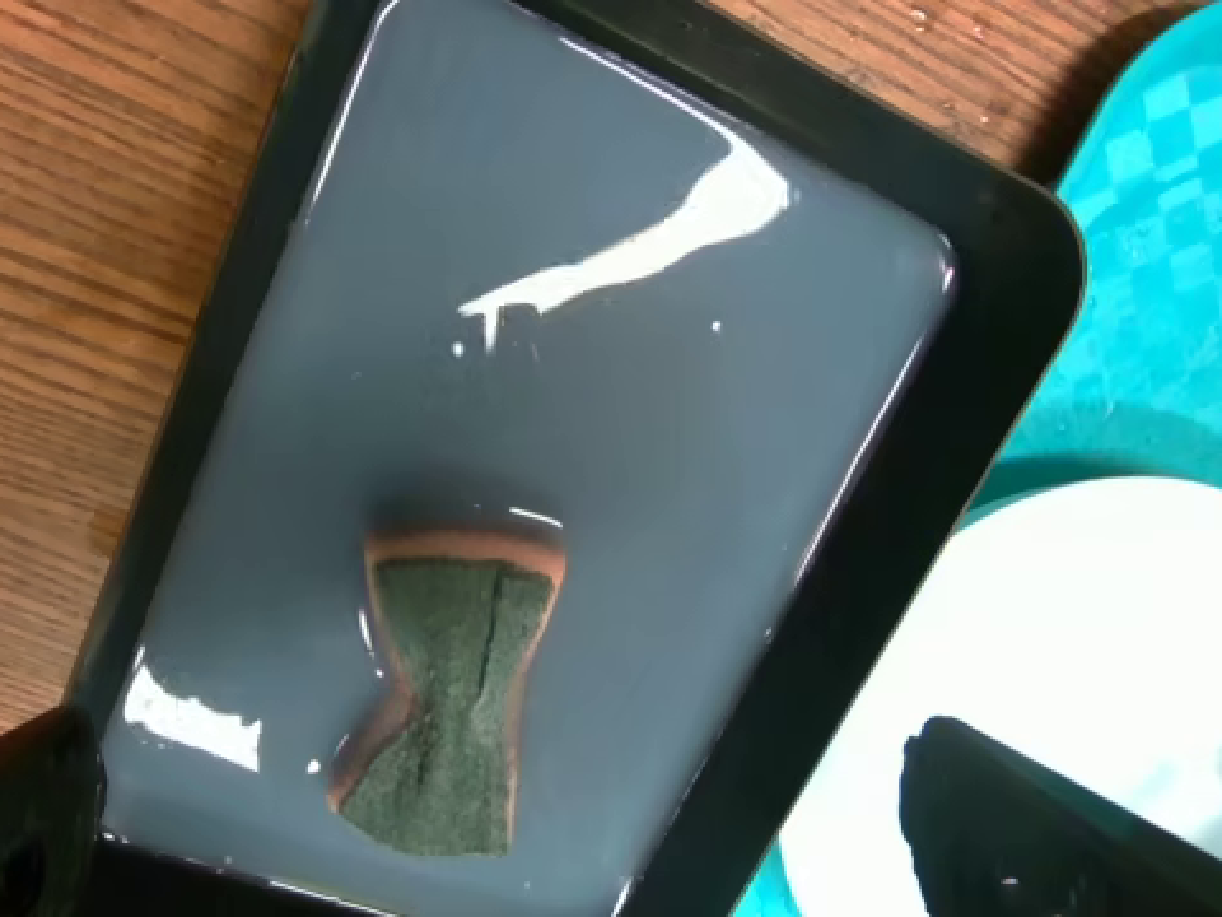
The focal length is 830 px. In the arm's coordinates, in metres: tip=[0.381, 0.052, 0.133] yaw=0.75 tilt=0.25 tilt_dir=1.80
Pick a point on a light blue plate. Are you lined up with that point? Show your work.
Light blue plate: at (1177, 393)
Spot straight below the gripper: (440, 466)
Gap right in the picture ≈ 0.223 m
Gap up in the picture ≈ 0.016 m
Picture right, in the arm's axes = (cos(yaw), sin(yaw)) = (cos(0.75), sin(0.75)) = (0.732, 0.682)
Picture up, in the arm's axes = (-sin(yaw), cos(yaw)) = (-0.682, 0.732)
Move = gap right × picture right + gap up × picture up = 0.223 × (0.732, 0.682) + 0.016 × (-0.682, 0.732) = (0.152, 0.164) m
Target = tip + move = (0.381, 0.052) + (0.152, 0.164) = (0.533, 0.216) m
Distance to move = √(0.152² + 0.164²) = 0.224 m
Lined up (within 0.02 m)? 0.224 ≥ 0.02, so no
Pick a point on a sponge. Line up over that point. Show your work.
Sponge: at (464, 584)
Spot straight below the gripper: (440, 466)
Gap right in the picture ≈ 0.004 m
Gap up in the picture ≈ -0.025 m
Picture right, in the arm's axes = (cos(yaw), sin(yaw)) = (cos(0.75), sin(0.75)) = (0.732, 0.682)
Picture up, in the arm's axes = (-sin(yaw), cos(yaw)) = (-0.682, 0.732)
Move = gap right × picture right + gap up × picture up = 0.004 × (0.732, 0.682) + (-0.025) × (-0.682, 0.732) = (0.020, -0.016) m
Target = tip + move = (0.381, 0.052) + (0.020, -0.016) = (0.401, 0.036) m
Distance to move = √(0.020² + (-0.016)²) = 0.026 m
Lined up before moving (within 0.02 m)? 0.026 ≥ 0.02, so no
